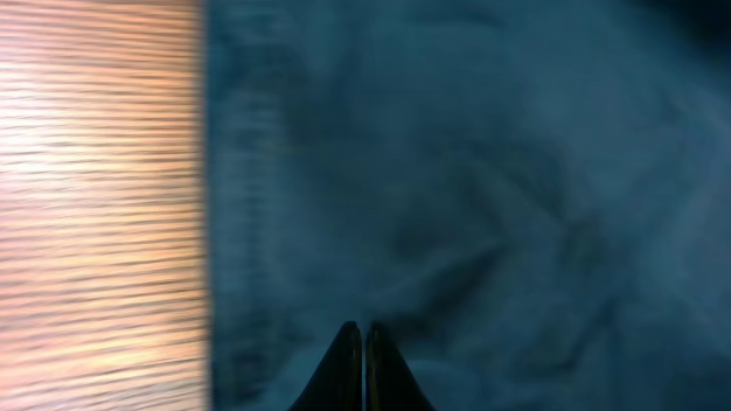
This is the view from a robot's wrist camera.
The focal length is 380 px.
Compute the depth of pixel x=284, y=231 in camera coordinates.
approx. 0.111m
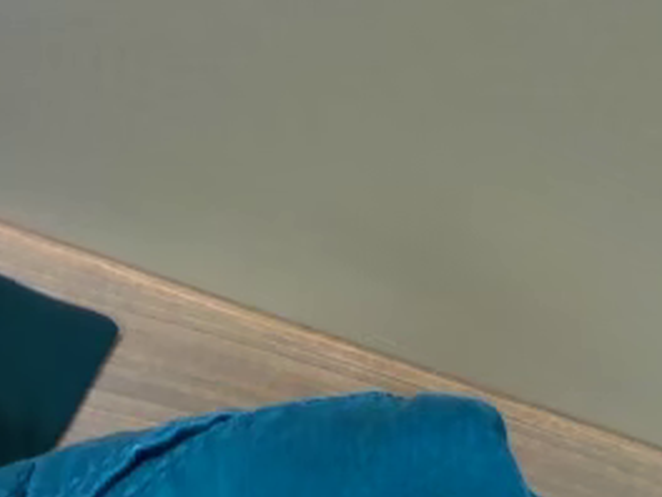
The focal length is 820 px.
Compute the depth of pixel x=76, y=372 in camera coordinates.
approx. 0.587m
